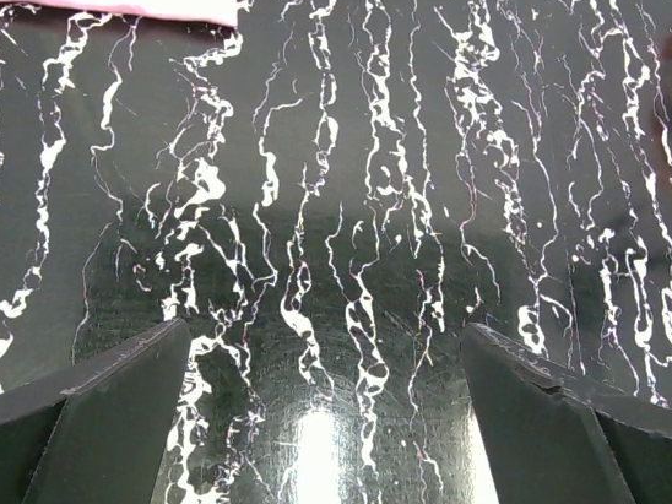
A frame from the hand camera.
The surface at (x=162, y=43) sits 44.2 cm from the camera.
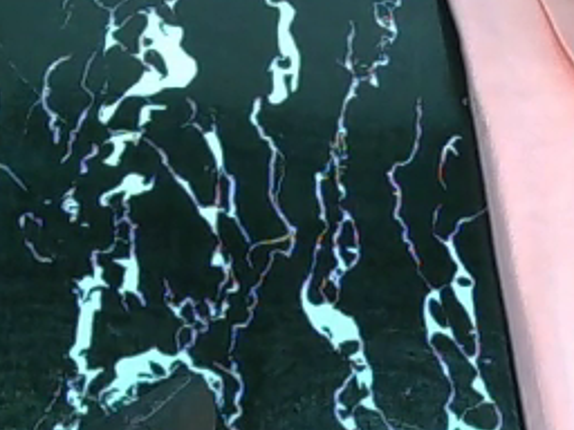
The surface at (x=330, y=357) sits 37.4 cm from the camera.
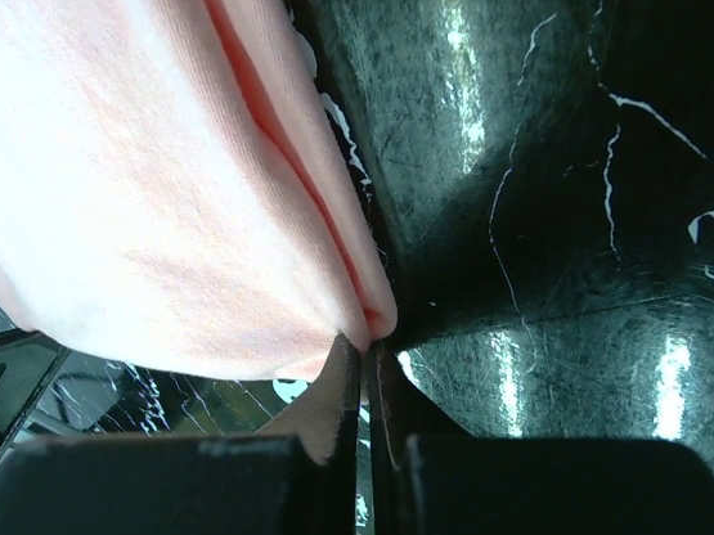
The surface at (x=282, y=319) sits 14.7 cm from the camera.
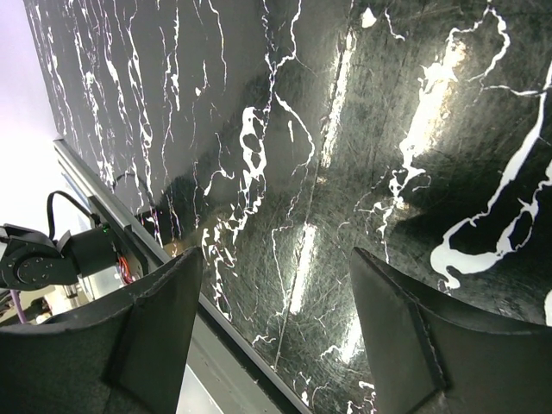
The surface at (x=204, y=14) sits 20.0 cm from the camera.
